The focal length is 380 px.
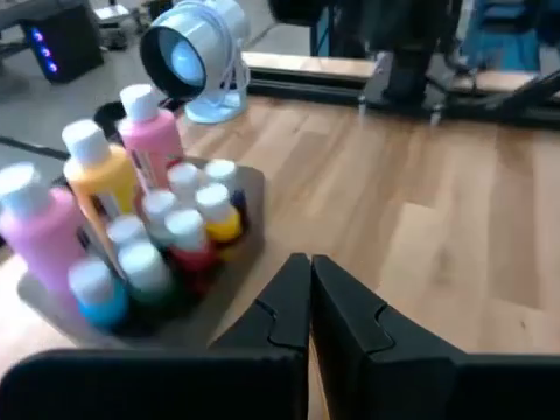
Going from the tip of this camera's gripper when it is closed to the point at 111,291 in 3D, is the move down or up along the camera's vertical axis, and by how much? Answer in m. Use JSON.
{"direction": "down", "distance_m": 0.034}

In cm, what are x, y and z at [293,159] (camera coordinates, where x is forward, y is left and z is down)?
(51.4, -1.8, -6.9)

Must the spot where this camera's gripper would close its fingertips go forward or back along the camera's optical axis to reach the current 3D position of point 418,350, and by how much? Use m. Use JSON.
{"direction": "back", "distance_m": 0.052}

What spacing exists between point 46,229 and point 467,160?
464 millimetres

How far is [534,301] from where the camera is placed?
0.324m

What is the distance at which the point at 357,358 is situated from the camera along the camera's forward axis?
62 millimetres

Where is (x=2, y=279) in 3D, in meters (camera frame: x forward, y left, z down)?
(0.392, 0.295, 0.074)

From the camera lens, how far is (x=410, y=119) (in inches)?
22.37

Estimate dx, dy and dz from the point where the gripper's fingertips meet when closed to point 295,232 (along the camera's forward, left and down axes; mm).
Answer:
(300, -8, 5)

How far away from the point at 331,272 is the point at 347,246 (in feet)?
0.998

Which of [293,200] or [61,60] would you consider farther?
[61,60]

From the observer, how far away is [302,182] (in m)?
0.475

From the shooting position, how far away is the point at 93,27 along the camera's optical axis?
328.0 cm

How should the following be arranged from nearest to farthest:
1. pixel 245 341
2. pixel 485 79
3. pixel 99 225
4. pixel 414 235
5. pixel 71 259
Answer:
pixel 245 341
pixel 71 259
pixel 99 225
pixel 414 235
pixel 485 79

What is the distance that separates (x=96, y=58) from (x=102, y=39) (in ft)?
1.430

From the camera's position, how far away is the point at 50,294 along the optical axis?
26.8cm

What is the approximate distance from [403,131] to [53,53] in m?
3.428

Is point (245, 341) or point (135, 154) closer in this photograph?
point (245, 341)

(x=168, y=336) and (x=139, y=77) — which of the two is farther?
(x=139, y=77)

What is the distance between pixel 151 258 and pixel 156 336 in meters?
0.055

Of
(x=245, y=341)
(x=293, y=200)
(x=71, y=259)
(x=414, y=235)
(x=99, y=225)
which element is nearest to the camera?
(x=245, y=341)

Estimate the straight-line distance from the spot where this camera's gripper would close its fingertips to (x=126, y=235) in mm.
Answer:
204

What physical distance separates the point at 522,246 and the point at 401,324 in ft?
1.224

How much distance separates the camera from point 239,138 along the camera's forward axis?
567 millimetres

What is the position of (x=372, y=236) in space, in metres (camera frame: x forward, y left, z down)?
(0.397, -0.097, 0.028)

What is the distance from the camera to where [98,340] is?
0.256 m

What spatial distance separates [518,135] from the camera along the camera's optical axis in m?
0.512
